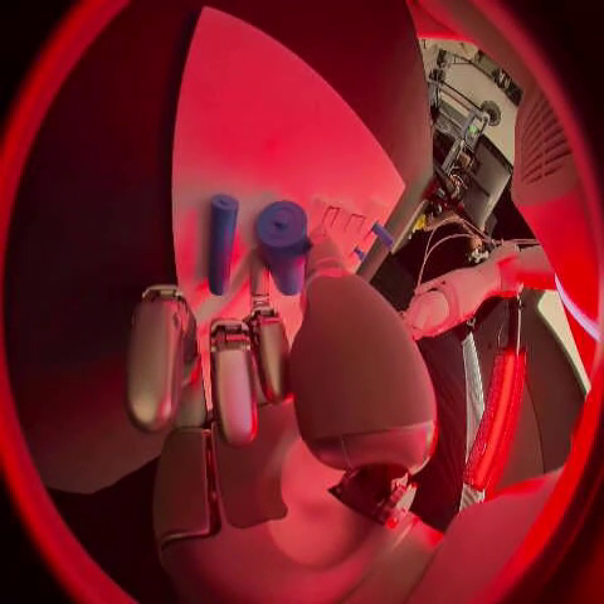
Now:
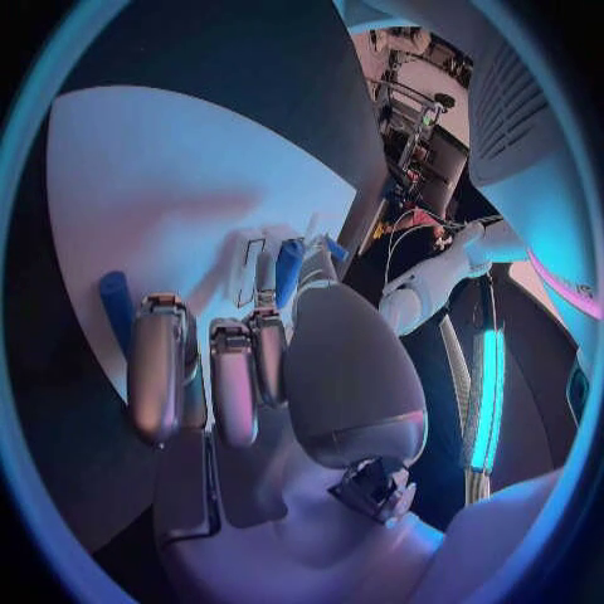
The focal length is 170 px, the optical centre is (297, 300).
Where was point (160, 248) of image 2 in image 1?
[262, 185]
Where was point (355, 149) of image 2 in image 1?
[411, 145]
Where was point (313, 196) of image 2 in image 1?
[374, 181]
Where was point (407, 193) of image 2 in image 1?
[449, 197]
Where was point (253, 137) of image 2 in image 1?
[345, 116]
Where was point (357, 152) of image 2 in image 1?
[412, 149]
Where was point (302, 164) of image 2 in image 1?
[372, 149]
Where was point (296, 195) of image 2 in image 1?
[363, 175]
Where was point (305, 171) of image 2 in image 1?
[373, 156]
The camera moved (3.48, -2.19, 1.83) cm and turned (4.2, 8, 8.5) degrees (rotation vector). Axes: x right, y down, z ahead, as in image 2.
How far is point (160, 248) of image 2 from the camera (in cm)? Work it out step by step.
Match in image 1: (262, 185)
Lens distortion: too large to triangulate
Depth by eye ≈ 7.6 cm
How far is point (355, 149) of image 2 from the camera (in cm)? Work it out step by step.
Match in image 1: (411, 145)
Lens distortion: too large to triangulate
Depth by eye ≈ 21.5 cm
